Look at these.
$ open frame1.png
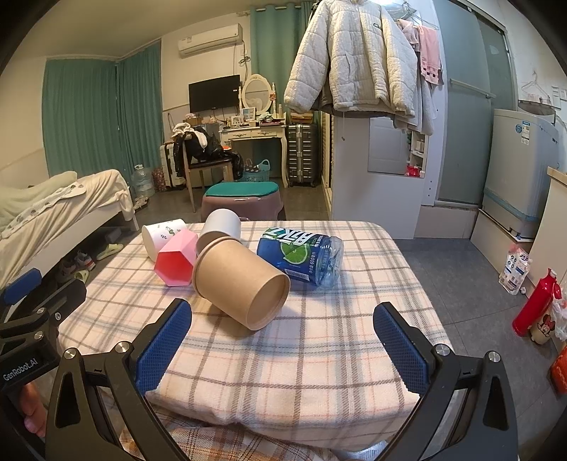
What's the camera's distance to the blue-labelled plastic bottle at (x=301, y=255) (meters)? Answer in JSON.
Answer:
{"answer_m": 0.277}
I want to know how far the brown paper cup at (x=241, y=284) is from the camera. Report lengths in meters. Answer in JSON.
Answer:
{"answer_m": 0.216}
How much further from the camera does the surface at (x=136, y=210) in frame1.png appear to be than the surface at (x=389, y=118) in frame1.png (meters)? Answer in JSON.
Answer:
{"answer_m": 1.045}
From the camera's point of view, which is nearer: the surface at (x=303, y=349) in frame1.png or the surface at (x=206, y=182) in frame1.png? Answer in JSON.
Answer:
{"answer": "surface at (x=303, y=349) in frame1.png"}
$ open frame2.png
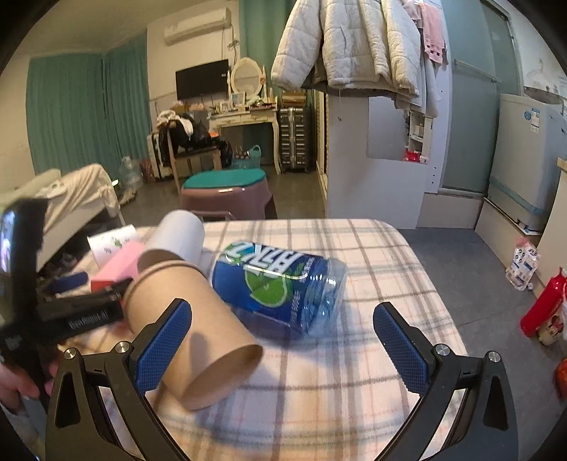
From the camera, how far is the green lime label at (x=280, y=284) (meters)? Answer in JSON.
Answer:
{"answer_m": 0.163}
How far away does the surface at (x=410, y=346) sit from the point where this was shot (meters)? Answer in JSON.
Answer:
{"answer_m": 0.067}
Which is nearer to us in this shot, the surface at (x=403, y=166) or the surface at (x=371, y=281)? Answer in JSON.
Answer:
{"answer": "surface at (x=371, y=281)"}
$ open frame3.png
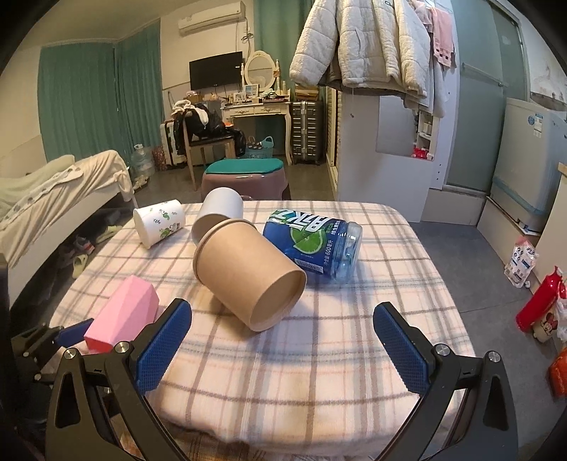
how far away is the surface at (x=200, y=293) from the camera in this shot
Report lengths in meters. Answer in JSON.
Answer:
{"answer_m": 0.249}
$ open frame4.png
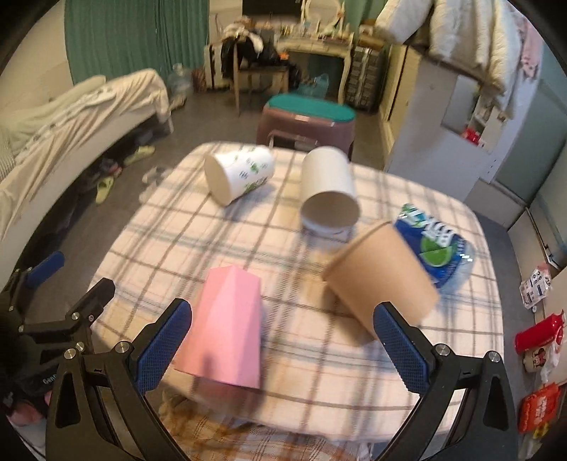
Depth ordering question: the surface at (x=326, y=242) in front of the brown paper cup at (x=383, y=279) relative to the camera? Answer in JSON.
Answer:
{"answer": false}
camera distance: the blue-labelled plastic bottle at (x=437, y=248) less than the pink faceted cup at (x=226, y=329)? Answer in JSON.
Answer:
{"answer": false}
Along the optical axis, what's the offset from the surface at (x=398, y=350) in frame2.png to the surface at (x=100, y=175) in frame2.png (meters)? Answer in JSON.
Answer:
{"answer_m": 1.080}
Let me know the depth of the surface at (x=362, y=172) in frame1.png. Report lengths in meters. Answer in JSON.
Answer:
{"answer_m": 1.168}
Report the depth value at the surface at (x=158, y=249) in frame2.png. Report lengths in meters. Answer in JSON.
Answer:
{"answer_m": 0.198}
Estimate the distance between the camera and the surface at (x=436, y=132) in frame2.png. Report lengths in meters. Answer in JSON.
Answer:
{"answer_m": 0.920}
